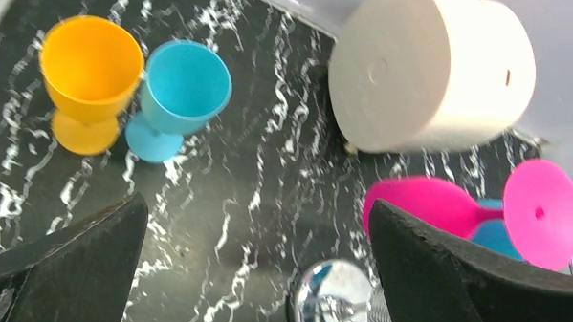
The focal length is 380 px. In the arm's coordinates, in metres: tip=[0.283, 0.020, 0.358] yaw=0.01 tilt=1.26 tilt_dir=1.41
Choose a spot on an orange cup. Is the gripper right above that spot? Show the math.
Orange cup: pixel (91, 60)
Spot straight below the gripper: (123, 258)
Offset right in the picture ≈ -0.070 m
Offset up in the picture ≈ 0.172 m
Picture right, in the arm's axes = (cos(yaw), sin(yaw)) = (cos(0.01), sin(0.01)) = (1.000, 0.010)
Picture up, in the arm's axes = (-sin(yaw), cos(yaw)) = (-0.010, 1.000)
Move = offset right · picture right + offset up · picture up = -0.070 · (1.000, 0.010) + 0.172 · (-0.010, 1.000) = (-0.072, 0.171) m
Target = tip + move = (0.283, 0.020) + (-0.072, 0.171) = (0.211, 0.191) m
Length of the move = √((-0.072)² + 0.171²) = 0.186 m
Lined up (within 0.02 m)? 0.186 ≥ 0.02, so no
